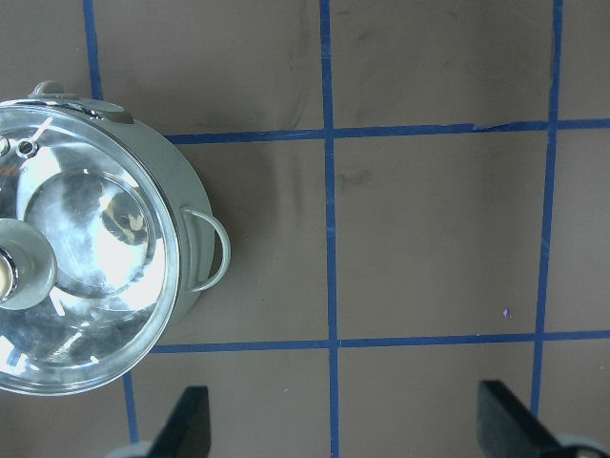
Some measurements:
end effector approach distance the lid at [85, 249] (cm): 24.6
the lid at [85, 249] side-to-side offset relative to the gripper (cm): left 21.6
